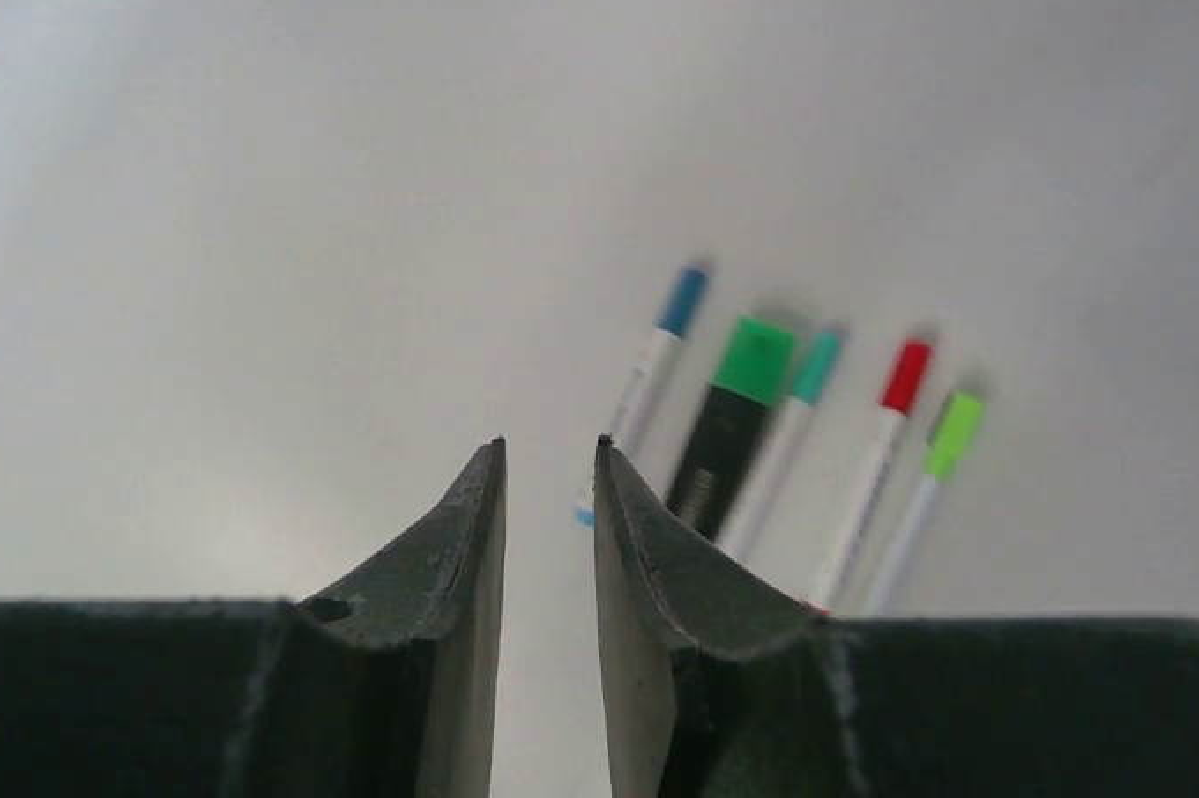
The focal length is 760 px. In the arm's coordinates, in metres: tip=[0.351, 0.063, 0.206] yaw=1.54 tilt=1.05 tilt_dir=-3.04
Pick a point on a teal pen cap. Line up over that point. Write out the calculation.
Teal pen cap: pixel (826, 344)
Going straight down, the gripper lands at: (655, 475)
Error right in the image ≈ 0.074 m
Error up in the image ≈ 0.054 m
Image right, in the arm's axes = (cos(yaw), sin(yaw)) = (cos(1.54), sin(1.54)) = (0.031, 1.000)
Image up, in the arm's axes = (-sin(yaw), cos(yaw)) = (-1.000, 0.031)
Move = error right * image right + error up * image up = 0.074 * (0.031, 1.000) + 0.054 * (-1.000, 0.031) = (-0.052, 0.076) m
Goal = tip + move = (0.351, 0.063) + (-0.052, 0.076) = (0.299, 0.139) m
Distance to move = sqrt((-0.052)^2 + 0.076^2) = 0.092 m
Lined up before the move (within 0.02 m)? 0.092 >= 0.02, so no
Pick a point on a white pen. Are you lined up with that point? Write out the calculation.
White pen: pixel (665, 340)
Going straight down, the gripper lands at: (655, 475)
Error right in the image ≈ 0.006 m
Error up in the image ≈ 0.058 m
Image right, in the arm's axes = (cos(yaw), sin(yaw)) = (cos(1.54), sin(1.54)) = (0.031, 1.000)
Image up, in the arm's axes = (-sin(yaw), cos(yaw)) = (-1.000, 0.031)
Move = error right * image right + error up * image up = 0.006 * (0.031, 1.000) + 0.058 * (-1.000, 0.031) = (-0.058, 0.008) m
Goal = tip + move = (0.351, 0.063) + (-0.058, 0.008) = (0.293, 0.071) m
Distance to move = sqrt((-0.058)^2 + 0.008^2) = 0.059 m
Lined up (within 0.02 m)? 0.059 >= 0.02, so no
